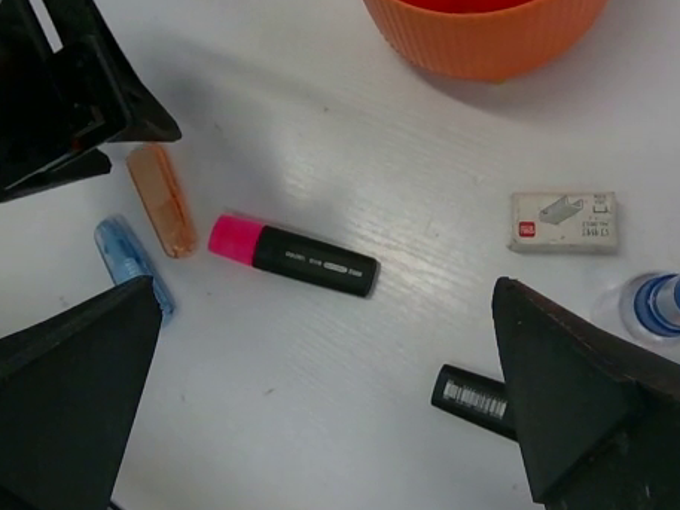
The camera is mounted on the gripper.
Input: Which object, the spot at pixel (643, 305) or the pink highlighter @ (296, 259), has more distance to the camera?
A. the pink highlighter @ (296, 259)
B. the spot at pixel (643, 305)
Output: A
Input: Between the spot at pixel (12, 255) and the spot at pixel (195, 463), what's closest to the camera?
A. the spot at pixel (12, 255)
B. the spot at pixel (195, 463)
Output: B
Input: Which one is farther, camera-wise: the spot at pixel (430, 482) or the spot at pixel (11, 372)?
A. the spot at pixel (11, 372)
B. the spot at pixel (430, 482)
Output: B
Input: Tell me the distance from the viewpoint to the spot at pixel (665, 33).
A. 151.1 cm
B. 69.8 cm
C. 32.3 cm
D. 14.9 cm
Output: C
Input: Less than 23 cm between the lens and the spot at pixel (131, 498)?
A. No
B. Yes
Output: A
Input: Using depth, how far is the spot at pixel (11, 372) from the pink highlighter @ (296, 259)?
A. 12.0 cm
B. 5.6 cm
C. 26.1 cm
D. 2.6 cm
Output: C
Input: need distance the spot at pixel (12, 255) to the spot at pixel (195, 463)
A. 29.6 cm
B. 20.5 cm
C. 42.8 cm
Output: B
